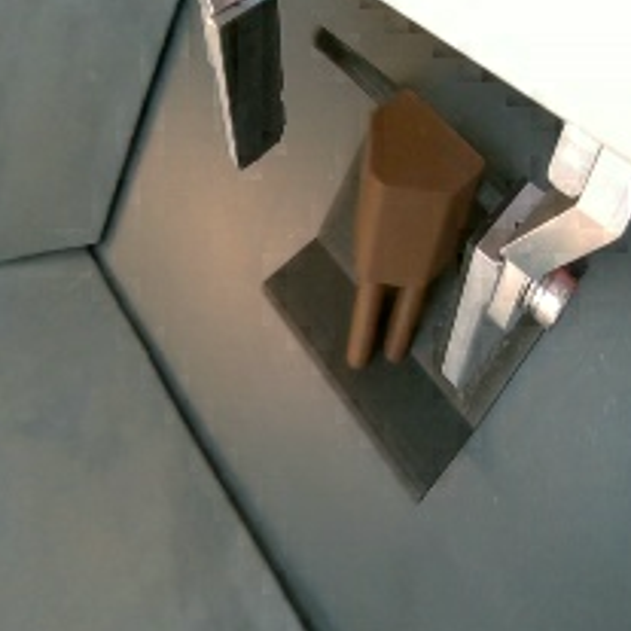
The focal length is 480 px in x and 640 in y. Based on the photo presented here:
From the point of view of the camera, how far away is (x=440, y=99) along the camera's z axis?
241 millimetres

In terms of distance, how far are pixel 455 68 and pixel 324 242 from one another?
97 millimetres

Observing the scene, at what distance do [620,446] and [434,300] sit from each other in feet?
0.315

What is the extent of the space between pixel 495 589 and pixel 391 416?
0.285 ft

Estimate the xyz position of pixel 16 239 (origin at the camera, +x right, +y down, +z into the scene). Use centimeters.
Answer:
(-24.6, -4.7, 39.5)

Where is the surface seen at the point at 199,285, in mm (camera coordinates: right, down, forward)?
(-83, -16, 344)

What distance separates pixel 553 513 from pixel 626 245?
0.320 feet

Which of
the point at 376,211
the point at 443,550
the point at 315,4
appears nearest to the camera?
the point at 376,211

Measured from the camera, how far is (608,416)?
0.676ft

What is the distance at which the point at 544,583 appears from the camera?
0.735 ft

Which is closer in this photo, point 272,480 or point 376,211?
point 376,211

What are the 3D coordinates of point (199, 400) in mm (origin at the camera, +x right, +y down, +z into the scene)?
(-85, 47, 351)

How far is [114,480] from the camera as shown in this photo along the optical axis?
333 millimetres

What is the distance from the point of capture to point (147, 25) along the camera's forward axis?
0.336m

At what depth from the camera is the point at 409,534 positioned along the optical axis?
0.860 feet

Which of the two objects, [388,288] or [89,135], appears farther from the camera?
[89,135]

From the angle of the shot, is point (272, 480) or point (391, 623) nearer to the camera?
point (391, 623)

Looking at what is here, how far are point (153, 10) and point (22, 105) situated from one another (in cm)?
11.4

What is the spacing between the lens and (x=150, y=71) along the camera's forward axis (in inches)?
13.70

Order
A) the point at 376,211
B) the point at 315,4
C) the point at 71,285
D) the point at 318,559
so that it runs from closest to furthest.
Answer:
the point at 376,211, the point at 315,4, the point at 318,559, the point at 71,285

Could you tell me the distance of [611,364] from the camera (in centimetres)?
20.4

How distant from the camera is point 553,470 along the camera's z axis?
220 mm

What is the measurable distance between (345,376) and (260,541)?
0.136m
